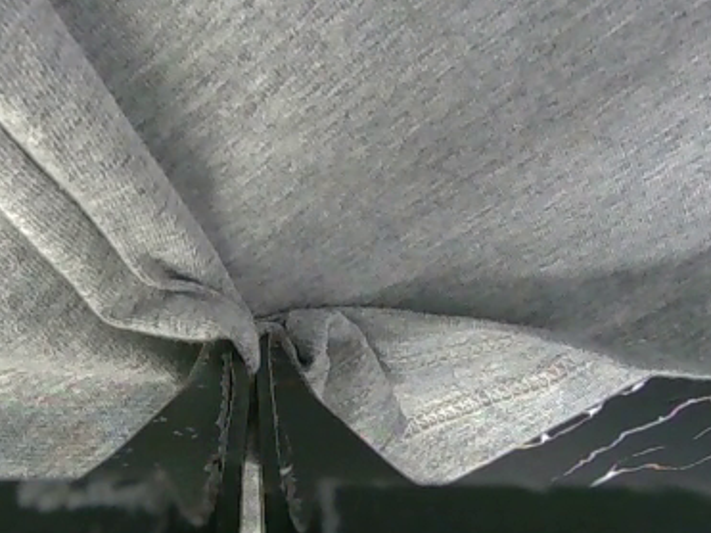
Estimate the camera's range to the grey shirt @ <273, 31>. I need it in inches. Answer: 4.0
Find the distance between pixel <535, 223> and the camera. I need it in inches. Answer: 5.7
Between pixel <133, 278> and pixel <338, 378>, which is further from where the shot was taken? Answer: pixel <338, 378>
